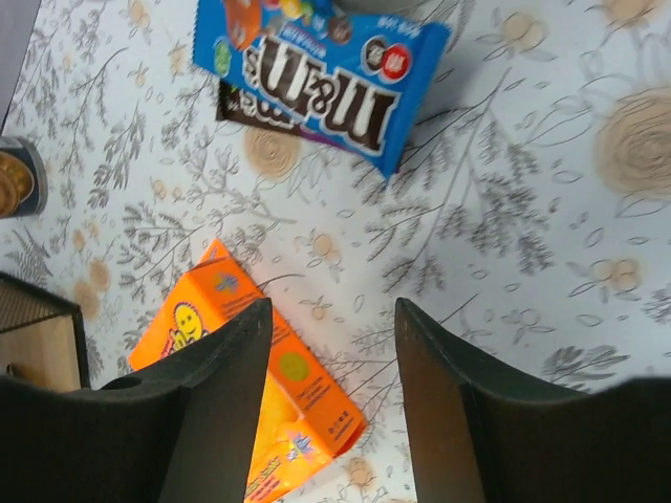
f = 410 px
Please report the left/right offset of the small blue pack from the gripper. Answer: It comes to 0.7 centimeters right.
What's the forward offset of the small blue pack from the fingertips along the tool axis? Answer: Still 8.5 centimeters.
